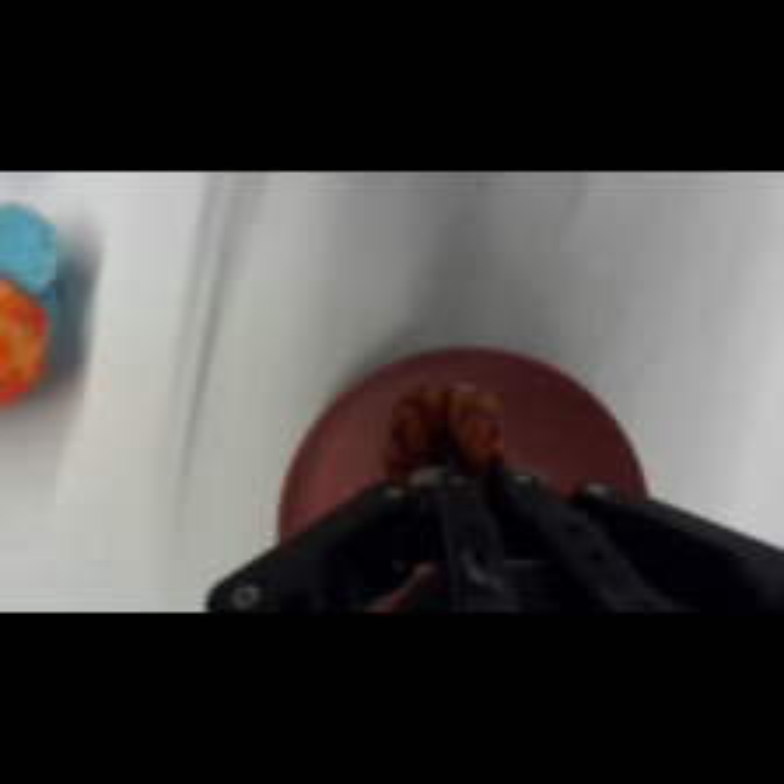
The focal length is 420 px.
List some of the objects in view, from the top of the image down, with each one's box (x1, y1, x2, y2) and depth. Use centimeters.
1. blue fuzzy toy: [0, 203, 60, 406]; 20.3 cm
2. red plate: [280, 350, 648, 542]; 21.7 cm

